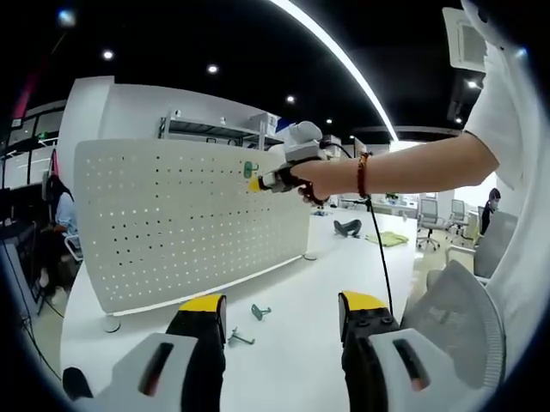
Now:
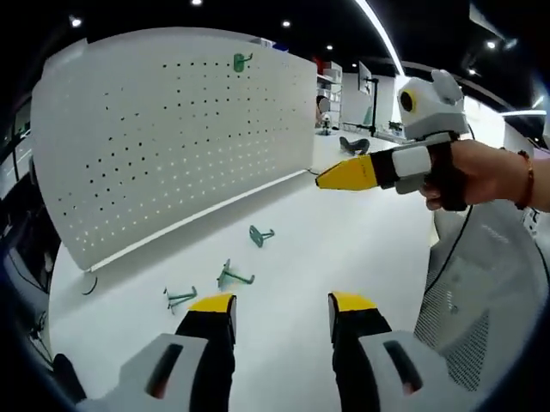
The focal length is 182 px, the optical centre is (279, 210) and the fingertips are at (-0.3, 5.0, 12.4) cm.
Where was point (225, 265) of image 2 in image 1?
[234, 331]
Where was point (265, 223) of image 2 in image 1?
[264, 303]
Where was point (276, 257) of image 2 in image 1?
[272, 328]
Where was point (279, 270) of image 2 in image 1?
[275, 338]
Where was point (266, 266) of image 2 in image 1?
[266, 335]
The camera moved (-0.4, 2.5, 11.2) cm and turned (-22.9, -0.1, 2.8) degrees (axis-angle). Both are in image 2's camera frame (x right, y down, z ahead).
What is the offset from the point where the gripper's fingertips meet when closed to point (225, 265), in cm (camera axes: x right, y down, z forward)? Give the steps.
In image 1: (234, 331)
Lens distortion: too large to triangulate
Estimated depth ~ 23.4 cm
Right of the camera ~ -7.3 cm
Down from the camera ~ 7.6 cm
Offset = (right, down, depth) - fingertips = (-7.3, 7.6, 23.4) - (-0.3, 5.0, 12.4) = (-7.0, 2.6, 11.0) cm
Between the fingers? no
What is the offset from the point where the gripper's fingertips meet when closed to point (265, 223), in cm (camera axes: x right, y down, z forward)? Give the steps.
In image 1: (264, 303)
Lens distortion: small
Without the rotation = (264, 303) rotated by (22.9, 0.1, -2.8) degrees = (268, 224)
Disparity in x = 268 - 265 = 3 px, too small to triangulate
Estimated depth ~ 34.8 cm
Right of the camera = (x - centre x) * depth / focal length = (265 - 279) * 34.8 / 182 = -2.7 cm
Down from the camera = (y - centre y) * depth / focal length = (223 - 210) * 34.8 / 182 = 2.5 cm
Offset = (right, down, depth) - fingertips = (-2.7, 2.5, 34.8) - (-0.3, 5.0, 12.4) = (-2.4, -2.5, 22.4) cm
Between the fingers? no
